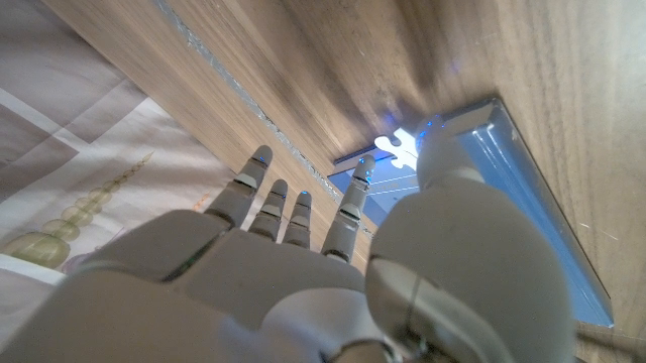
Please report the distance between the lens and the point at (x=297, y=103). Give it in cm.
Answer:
21.5 cm
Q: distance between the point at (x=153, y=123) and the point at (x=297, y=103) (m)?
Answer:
0.345 m
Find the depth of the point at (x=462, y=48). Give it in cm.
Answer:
11.7 cm
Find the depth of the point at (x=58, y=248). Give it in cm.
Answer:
32.4 cm
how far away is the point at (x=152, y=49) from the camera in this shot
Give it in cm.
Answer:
27.0 cm
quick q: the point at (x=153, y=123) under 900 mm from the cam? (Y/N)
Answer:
Y
